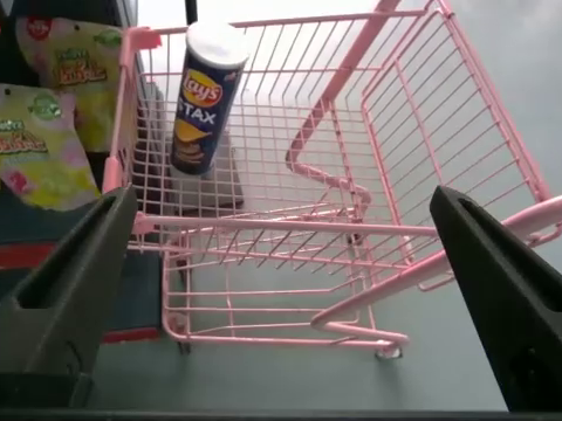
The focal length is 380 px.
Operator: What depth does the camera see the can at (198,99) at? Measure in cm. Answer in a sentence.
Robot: The distance from the camera to the can at (198,99) is 42.7 centimetres.
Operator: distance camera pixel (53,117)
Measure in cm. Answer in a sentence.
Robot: The range from the camera to pixel (53,117) is 46.1 centimetres.
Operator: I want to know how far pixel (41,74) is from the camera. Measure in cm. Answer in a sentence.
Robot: The camera's distance to pixel (41,74) comes out to 56.9 centimetres.
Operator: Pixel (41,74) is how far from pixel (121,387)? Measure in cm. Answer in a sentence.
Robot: The vector from pixel (121,387) to pixel (41,74) has a length of 75.2 centimetres.
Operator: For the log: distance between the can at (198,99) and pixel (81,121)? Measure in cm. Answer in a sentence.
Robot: The can at (198,99) and pixel (81,121) sit about 28.1 centimetres from each other.
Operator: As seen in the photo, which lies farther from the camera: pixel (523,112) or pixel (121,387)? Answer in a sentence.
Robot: When pixel (523,112) and pixel (121,387) are compared by camera distance, the farther is pixel (523,112).
